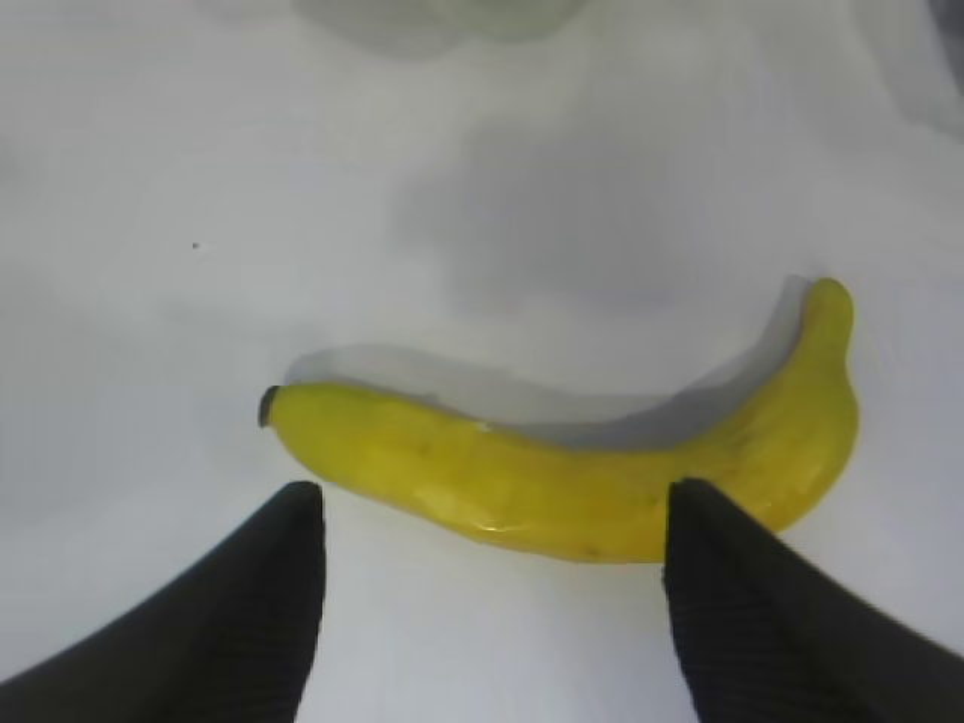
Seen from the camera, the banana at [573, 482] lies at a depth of 21.9 centimetres.
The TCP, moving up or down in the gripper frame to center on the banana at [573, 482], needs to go 4.6 centimetres down.
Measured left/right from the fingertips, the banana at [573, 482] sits 2.4 centimetres right.
